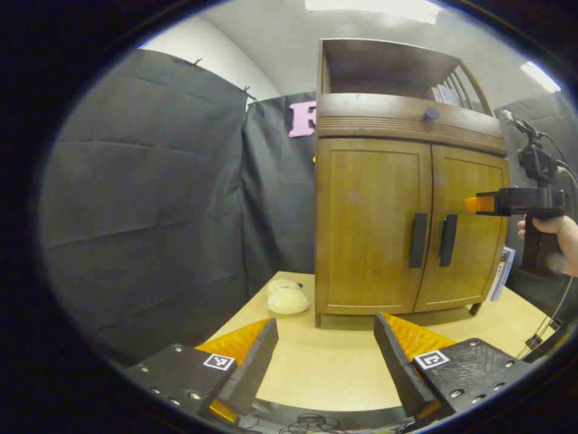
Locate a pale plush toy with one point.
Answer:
[286,298]

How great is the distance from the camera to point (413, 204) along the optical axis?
0.379m

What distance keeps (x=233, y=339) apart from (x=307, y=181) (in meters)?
1.076

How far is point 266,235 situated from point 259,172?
1.500 ft

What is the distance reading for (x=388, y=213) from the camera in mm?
401

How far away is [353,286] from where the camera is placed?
453mm

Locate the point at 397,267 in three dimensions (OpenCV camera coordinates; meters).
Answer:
(0.267, 0.146, 0.411)

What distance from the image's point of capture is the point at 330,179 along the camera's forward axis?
430 millimetres

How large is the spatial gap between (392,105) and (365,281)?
1.743 ft

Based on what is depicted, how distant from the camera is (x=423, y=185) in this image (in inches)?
14.34

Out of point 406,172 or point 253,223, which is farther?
point 253,223

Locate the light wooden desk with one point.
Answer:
[326, 367]

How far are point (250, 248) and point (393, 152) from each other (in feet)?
3.581

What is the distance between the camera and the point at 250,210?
4.015 ft

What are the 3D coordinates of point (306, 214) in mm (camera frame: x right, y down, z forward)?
(104, -18, 1128)

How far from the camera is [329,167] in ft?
1.399

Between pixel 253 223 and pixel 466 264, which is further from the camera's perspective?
pixel 253 223

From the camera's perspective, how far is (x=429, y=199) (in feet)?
1.190

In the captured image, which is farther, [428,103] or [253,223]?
[253,223]

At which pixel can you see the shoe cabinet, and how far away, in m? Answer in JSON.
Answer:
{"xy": [404, 211], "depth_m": 0.388}
